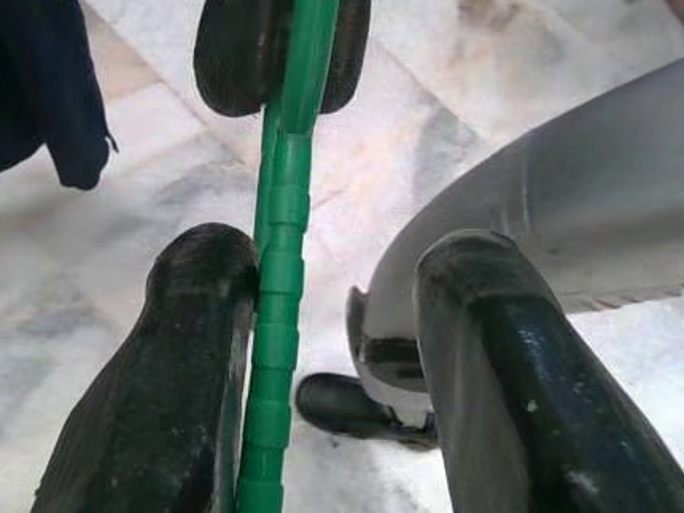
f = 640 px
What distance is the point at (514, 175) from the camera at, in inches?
It's about 11.2 inches away.
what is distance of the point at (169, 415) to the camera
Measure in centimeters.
5.9 centimeters from the camera.
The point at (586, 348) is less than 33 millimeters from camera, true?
no
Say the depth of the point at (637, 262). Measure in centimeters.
Somewhere near 25.9 centimeters.
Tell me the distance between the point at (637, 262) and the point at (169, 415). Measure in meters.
I get 0.240 meters.
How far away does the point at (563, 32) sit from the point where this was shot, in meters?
1.082 meters or so.
